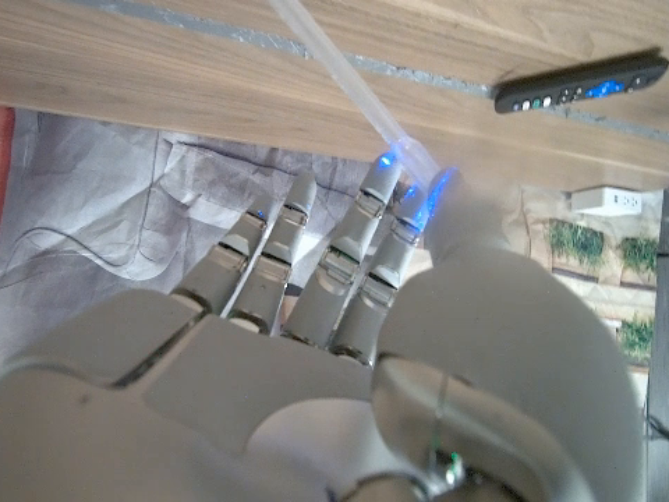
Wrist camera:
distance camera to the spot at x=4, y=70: 34.3 cm.
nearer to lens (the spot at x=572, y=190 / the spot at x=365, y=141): The spot at x=365, y=141.
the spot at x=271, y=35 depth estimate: 29.2 cm.
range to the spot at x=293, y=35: 29.3 cm.
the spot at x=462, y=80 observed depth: 35.8 cm.
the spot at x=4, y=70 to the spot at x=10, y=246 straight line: 21.6 cm.
